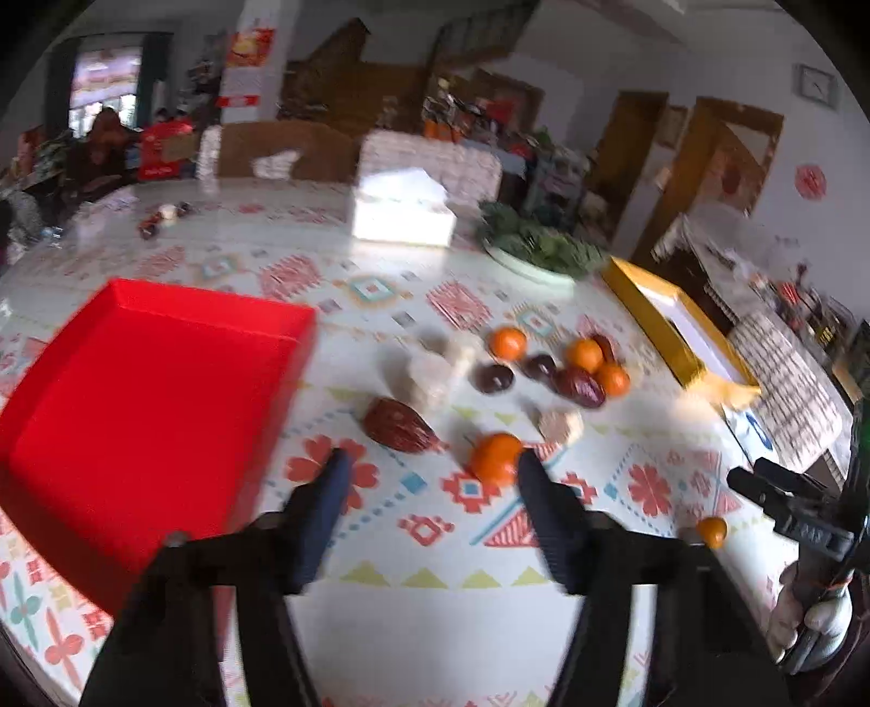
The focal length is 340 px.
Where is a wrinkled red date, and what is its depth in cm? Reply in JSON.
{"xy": [400, 427], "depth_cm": 19.3}
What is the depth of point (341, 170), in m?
0.798
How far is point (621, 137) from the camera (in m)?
2.583
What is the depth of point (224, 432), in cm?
17.6
